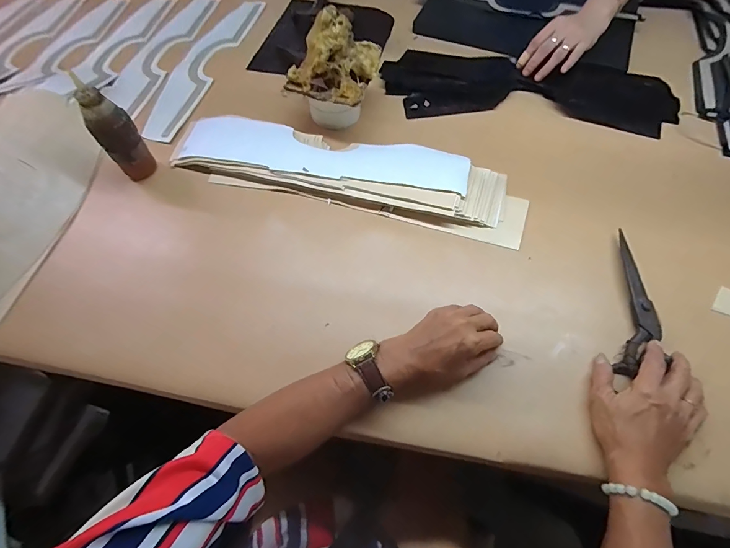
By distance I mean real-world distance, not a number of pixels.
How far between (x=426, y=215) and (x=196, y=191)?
35.2cm

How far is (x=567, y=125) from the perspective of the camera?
1.922 feet

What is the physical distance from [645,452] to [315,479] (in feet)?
1.417

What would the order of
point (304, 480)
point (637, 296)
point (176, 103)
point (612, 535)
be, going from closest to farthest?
point (612, 535)
point (637, 296)
point (304, 480)
point (176, 103)

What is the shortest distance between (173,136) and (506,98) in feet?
1.867

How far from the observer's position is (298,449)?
1.098 feet

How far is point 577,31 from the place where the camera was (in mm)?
561

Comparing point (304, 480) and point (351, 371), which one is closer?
point (351, 371)

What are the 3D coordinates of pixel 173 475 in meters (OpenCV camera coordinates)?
(-0.150, 0.158, 0.275)

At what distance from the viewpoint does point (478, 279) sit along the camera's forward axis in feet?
1.499

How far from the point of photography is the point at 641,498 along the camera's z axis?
11.93 inches

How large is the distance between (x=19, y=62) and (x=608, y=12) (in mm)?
1093

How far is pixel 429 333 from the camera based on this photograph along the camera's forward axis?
0.368 meters

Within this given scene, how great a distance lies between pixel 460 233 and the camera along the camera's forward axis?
1.601ft

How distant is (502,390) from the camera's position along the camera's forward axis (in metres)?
0.387

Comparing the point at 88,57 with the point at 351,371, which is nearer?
the point at 351,371

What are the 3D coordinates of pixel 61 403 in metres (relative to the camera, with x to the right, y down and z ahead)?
(-0.555, 0.237, 0.641)

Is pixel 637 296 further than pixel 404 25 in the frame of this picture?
No

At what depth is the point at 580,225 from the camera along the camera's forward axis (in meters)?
0.485

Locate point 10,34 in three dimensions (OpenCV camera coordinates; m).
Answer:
(-0.708, -0.479, 0.702)

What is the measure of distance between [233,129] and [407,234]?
0.318 meters

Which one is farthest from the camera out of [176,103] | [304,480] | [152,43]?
[152,43]
